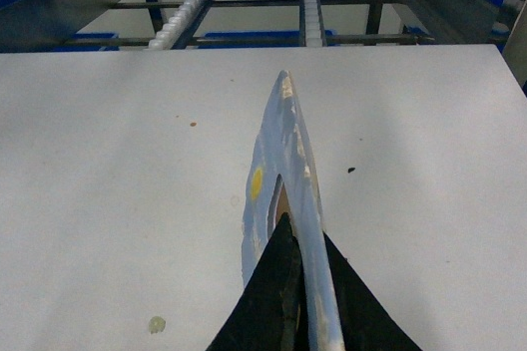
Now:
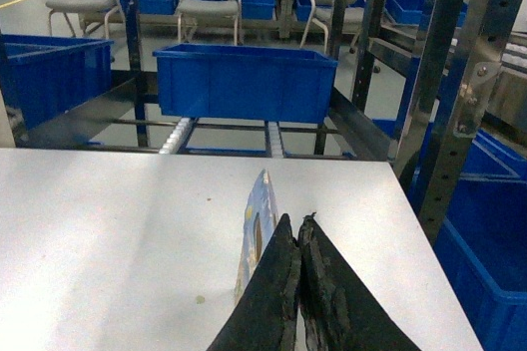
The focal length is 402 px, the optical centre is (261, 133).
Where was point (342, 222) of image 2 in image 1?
[418, 159]
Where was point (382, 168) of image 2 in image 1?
[483, 54]
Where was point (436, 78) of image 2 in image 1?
out of view
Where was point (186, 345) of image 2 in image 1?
out of view
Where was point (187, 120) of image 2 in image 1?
out of view
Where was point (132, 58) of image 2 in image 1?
out of view
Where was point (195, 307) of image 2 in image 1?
[145, 349]
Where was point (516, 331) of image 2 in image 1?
out of view
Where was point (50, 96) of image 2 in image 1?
out of view
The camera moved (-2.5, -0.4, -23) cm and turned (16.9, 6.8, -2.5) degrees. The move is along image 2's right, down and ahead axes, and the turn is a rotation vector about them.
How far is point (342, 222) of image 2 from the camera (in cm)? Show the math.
In image 1: (418, 159)
Lens distortion: small
Corrected for the turn = (418, 159) rotated by (-16.9, -6.8, 2.5) degrees = (369, 287)
Parallax in y = 287 - 222 = 65 px
Pixels from centre = 287 - 133 = 154 px
Depth = (focal length * move down - pixels from centre * move ahead) / parallax = (402 * (-0.4) - 154 * (-23)) / 65 = (-160.8 - (-3542)) / 65 = 3381.2 / 65 = 52.0 cm
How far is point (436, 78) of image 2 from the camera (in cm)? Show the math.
In image 1: out of view, so can't triangulate
Estimated depth ~ 58.8 cm
